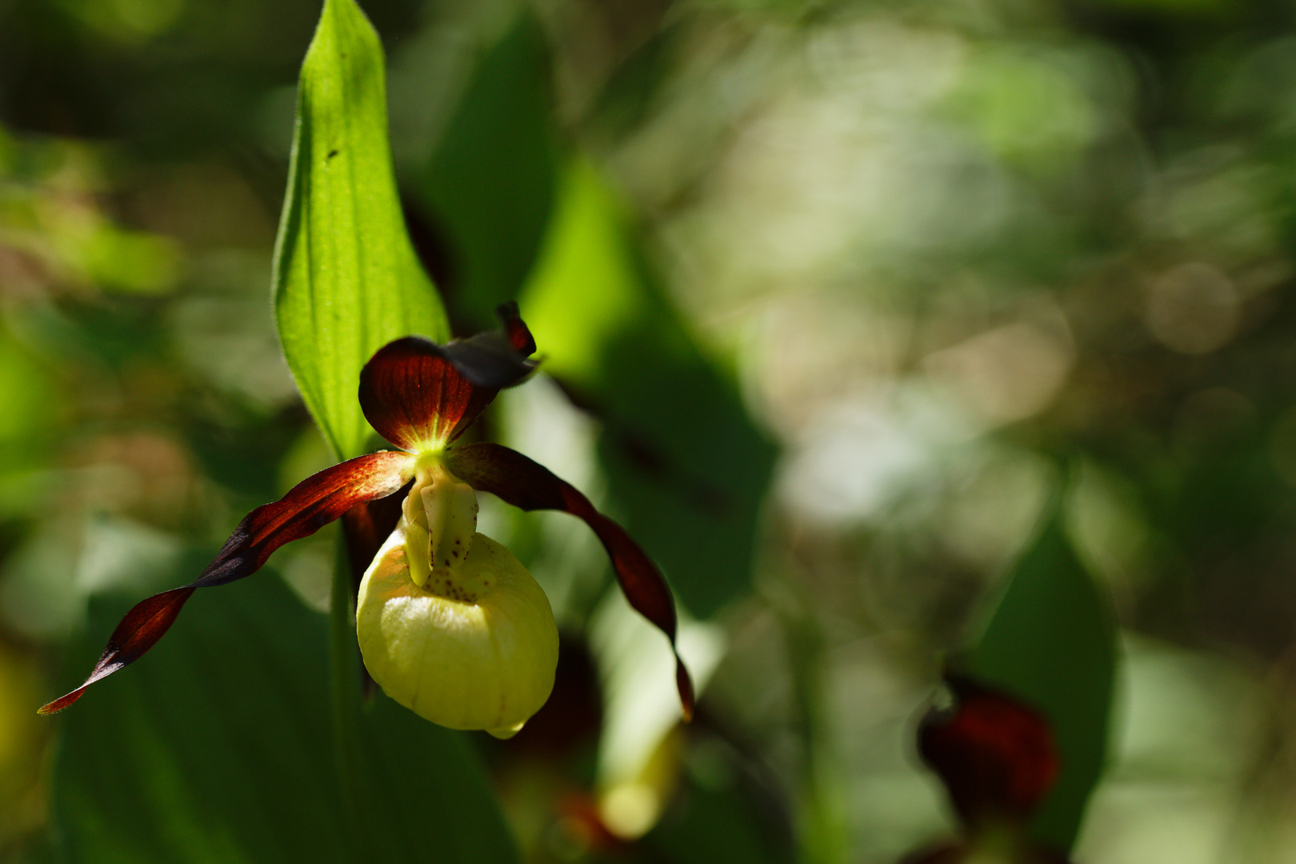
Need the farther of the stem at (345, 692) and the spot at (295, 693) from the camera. spot at (295, 693)
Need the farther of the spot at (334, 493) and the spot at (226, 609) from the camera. spot at (226, 609)
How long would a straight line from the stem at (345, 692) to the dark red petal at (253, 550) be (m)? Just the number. 0.02
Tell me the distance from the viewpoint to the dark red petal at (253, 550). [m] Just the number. 0.15
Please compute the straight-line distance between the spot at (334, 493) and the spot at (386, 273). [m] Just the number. 0.03
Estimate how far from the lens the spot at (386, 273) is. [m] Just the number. 0.16
